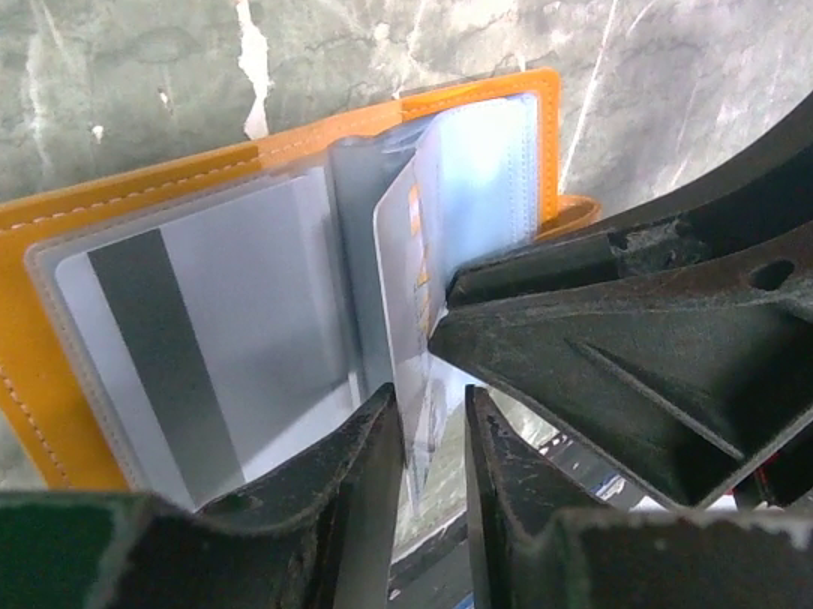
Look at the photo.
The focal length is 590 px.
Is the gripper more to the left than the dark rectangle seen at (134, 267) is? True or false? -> false
